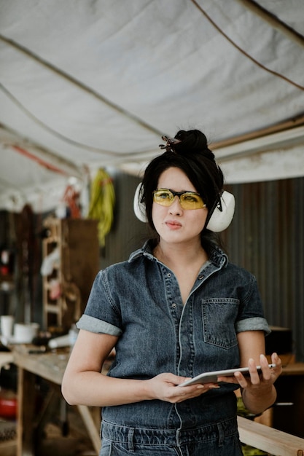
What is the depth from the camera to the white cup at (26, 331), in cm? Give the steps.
Edges: (13, 332), (37, 332)
Actual span across the line of sight: about 19.6 cm
Span in the image = 37 - 13 = 24 px
Focal length: about 600 px
Depth = focal length * actual span / span in the image = 600 * 19.6 / 24 = 490.0 cm
